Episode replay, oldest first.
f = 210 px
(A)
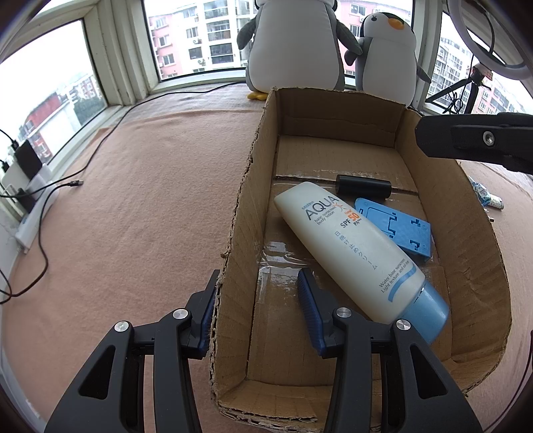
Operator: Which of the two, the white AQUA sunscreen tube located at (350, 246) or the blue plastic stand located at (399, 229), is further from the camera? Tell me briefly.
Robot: The blue plastic stand is further away.
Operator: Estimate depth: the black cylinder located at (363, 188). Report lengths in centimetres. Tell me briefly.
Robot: About 15.8 cm from the camera.
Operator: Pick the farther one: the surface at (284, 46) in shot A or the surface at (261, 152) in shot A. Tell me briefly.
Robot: the surface at (284, 46) in shot A
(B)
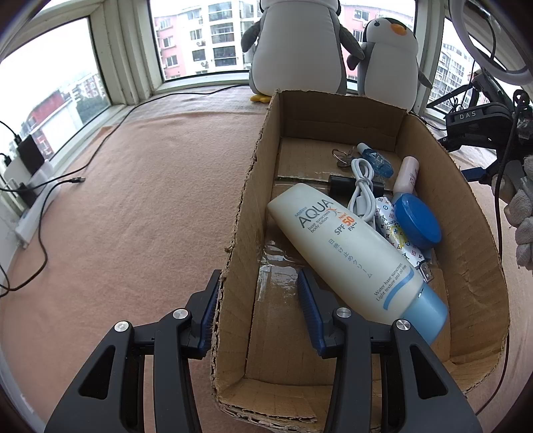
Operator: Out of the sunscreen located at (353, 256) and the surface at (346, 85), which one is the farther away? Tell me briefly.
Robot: The surface at (346, 85) is further away.
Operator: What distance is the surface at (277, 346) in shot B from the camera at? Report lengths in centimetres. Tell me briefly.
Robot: Its depth is about 10.4 cm.
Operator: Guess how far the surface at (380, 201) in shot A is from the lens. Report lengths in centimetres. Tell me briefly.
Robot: It's about 16.3 cm away.
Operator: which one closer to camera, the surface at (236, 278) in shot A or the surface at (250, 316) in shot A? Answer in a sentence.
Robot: The surface at (236, 278) in shot A is the nearer one.
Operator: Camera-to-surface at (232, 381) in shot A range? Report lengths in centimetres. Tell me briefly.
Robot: Looks like 6.8 cm.
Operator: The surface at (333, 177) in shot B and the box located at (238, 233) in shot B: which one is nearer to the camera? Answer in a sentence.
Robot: The box located at (238, 233) in shot B is the nearer one.
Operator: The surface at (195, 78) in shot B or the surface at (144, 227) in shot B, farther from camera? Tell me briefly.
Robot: The surface at (195, 78) in shot B is deeper.
